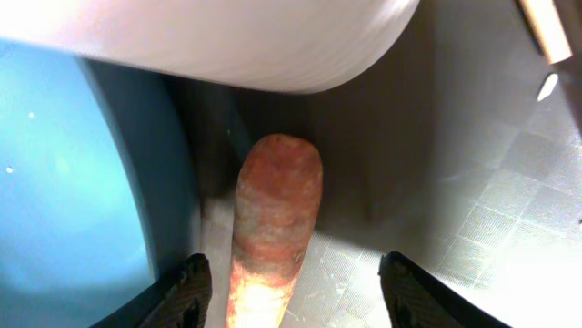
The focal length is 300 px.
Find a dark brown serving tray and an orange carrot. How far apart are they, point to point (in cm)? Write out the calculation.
Dark brown serving tray: at (473, 227), depth ≈ 9.4 cm
Orange carrot: at (275, 210), depth ≈ 8.7 cm
Offset across the image ≈ 6.3 cm
Depth offset = 9.4 − 8.7 = 0.7 cm
Straight-line distance = √(offset across the image² + depth offset²) = √(6.3² + 0.7²) = 6.3 cm
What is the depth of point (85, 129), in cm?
13.1
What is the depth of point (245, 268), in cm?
9.8
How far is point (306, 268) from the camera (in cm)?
11.9
